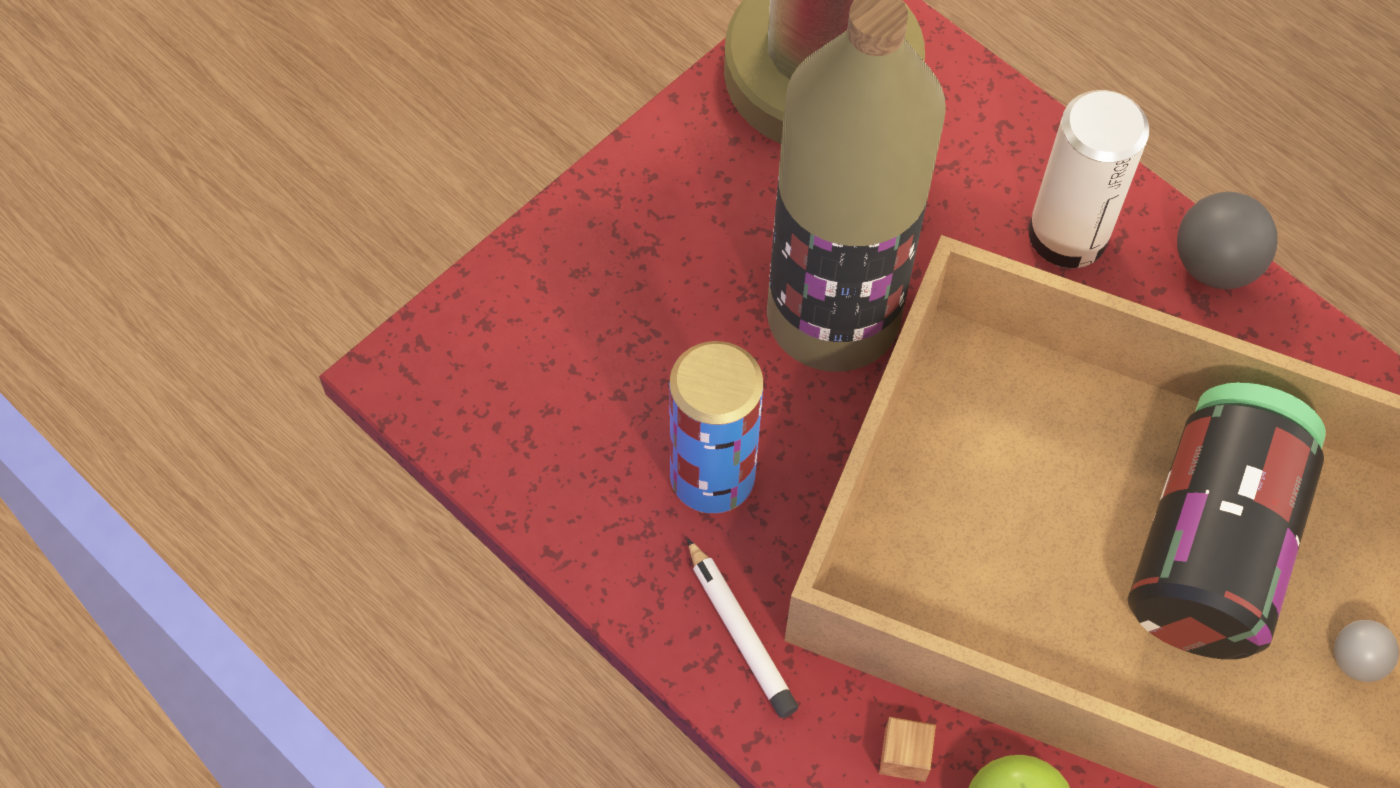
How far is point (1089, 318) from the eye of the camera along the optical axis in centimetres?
120.5

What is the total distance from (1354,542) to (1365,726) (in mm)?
118

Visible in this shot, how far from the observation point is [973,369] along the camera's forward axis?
49.06 inches

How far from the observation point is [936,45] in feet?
4.484

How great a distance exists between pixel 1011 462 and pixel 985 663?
177 mm

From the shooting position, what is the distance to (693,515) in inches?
47.26

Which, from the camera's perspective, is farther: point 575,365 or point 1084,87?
point 1084,87

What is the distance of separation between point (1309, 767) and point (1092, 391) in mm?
267

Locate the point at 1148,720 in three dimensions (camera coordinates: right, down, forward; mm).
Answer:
(247, 180, 1066)

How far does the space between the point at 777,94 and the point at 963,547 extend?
1.101ft

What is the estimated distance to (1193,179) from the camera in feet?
7.835

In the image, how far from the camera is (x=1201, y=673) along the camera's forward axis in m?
1.155

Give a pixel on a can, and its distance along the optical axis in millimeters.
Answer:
(714,426), 1087 millimeters

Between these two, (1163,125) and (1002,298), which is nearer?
(1002,298)

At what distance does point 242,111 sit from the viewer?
2.417 metres

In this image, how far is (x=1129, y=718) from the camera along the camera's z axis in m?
1.067

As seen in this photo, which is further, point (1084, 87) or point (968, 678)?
point (1084, 87)

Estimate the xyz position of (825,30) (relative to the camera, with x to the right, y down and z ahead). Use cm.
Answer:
(8.1, -23.4, 124.7)
